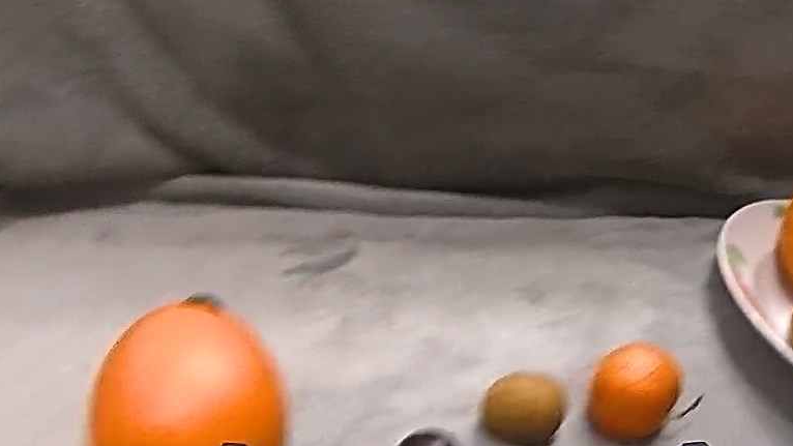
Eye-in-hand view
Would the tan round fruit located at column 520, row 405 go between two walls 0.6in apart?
No.
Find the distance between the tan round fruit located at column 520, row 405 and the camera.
8.6in.
